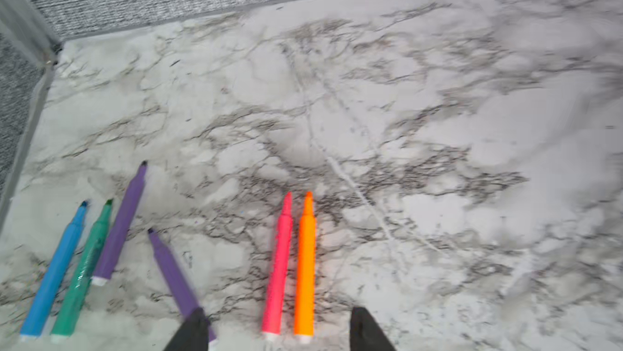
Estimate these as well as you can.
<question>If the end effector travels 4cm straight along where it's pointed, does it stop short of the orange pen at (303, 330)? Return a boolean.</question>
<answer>true</answer>
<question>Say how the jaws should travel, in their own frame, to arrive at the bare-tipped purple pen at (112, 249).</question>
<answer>Go 15.6cm left, 13.0cm down and 16.1cm forward.</answer>
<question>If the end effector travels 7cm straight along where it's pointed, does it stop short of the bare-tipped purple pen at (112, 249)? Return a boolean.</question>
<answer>true</answer>
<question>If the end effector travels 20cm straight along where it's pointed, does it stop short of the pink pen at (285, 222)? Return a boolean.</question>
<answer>false</answer>
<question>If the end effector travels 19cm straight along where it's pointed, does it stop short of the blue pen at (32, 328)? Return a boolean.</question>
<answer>false</answer>
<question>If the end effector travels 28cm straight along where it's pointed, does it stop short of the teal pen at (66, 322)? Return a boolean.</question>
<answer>false</answer>
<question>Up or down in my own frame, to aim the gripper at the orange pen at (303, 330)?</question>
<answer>It's down in the gripper's frame.</answer>
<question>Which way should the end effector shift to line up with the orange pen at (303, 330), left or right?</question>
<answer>Right, I think.</answer>
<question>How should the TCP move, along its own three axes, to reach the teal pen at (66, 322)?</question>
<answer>Go 18.3cm left, 16.4cm down and 11.5cm forward.</answer>
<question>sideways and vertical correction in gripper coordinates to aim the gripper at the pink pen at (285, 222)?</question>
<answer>It's 1.0cm right and 10.5cm down.</answer>
